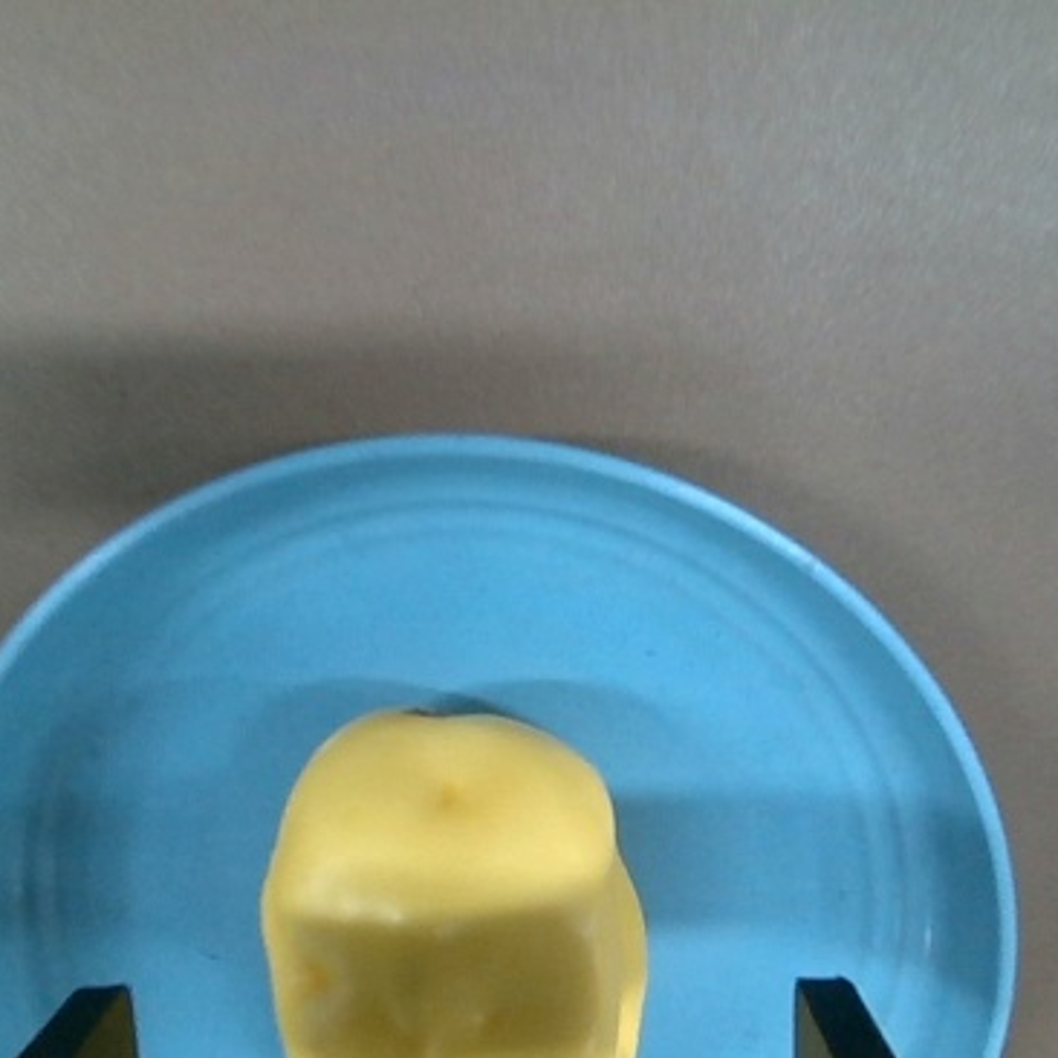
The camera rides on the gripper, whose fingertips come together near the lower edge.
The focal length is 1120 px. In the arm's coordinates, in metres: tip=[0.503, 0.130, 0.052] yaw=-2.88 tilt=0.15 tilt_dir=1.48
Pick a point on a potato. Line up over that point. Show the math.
Potato: pixel (455, 975)
Going straight down, the gripper lands at: (478, 953)
Offset right in the image ≈ -0.004 m
Offset up in the image ≈ -0.003 m
Image right, in the arm's axes = (cos(yaw), sin(yaw)) = (cos(-2.88), sin(-2.88)) = (-0.966, -0.259)
Image up, in the arm's axes = (-sin(yaw), cos(yaw)) = (0.259, -0.966)
Move = offset right * image right + offset up * image up = -0.004 * (-0.966, -0.259) + (-0.003) * (0.259, -0.966) = (0.003, 0.004) m
New position = tip + move = (0.503, 0.130) + (0.003, 0.004) = (0.506, 0.134) m
Length of the move = sqrt(0.003^2 + 0.004^2) = 0.005 m
Lined up to begin with (within 0.02 m)? 0.005 < 0.02, so yes
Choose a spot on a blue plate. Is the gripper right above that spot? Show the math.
Blue plate: pixel (764, 692)
Going straight down, the gripper lands at: (478, 953)
Offset right in the image ≈ 0.050 m
Offset up in the image ≈ 0.030 m
Image right, in the arm's axes = (cos(yaw), sin(yaw)) = (cos(-2.88), sin(-2.88)) = (-0.966, -0.259)
Image up, in the arm's axes = (-sin(yaw), cos(yaw)) = (0.259, -0.966)
Move = offset right * image right + offset up * image up = 0.050 * (-0.966, -0.259) + 0.030 * (0.259, -0.966) = (-0.041, -0.042) m
New position = tip + move = (0.503, 0.130) + (-0.041, -0.042) = (0.462, 0.088) m
Length of the move = sqrt((-0.041)^2 + (-0.042)^2) = 0.059 m
Lined up (within 0.02 m)? 0.059 >= 0.02, so no
